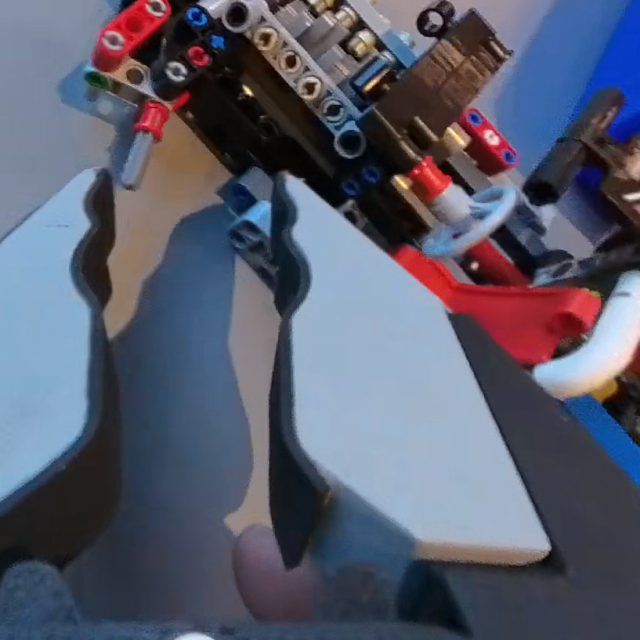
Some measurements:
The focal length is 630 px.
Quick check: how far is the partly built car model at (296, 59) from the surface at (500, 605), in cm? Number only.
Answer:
12.3
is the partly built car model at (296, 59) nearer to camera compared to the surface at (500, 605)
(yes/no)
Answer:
no
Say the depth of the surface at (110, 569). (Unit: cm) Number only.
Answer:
14.0
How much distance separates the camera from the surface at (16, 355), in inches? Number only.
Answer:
3.1
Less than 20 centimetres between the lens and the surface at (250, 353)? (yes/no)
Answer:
yes
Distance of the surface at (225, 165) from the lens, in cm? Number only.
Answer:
17.3
